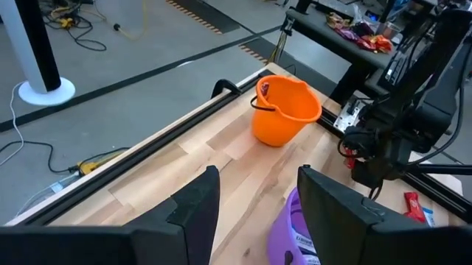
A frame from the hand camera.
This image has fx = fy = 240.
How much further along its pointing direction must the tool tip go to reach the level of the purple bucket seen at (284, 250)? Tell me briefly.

Looks like 18.0 centimeters.

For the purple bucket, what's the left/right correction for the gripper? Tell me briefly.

5.9 centimeters right, approximately.

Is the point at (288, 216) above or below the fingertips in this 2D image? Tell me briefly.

In the 2D image, the point at (288, 216) is below the fingertips.

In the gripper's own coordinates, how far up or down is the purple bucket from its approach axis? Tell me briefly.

Just 23.0 centimeters down.

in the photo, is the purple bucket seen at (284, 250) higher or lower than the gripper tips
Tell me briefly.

The purple bucket seen at (284, 250) is lower in the photo.

